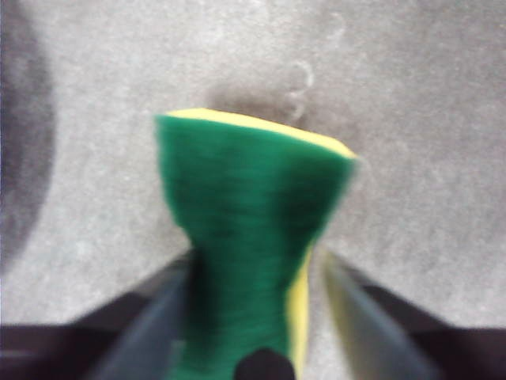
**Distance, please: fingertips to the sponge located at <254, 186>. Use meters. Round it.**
Approx. 0.03 m

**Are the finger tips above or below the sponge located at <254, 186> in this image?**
Below

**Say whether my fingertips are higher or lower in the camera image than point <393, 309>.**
Higher

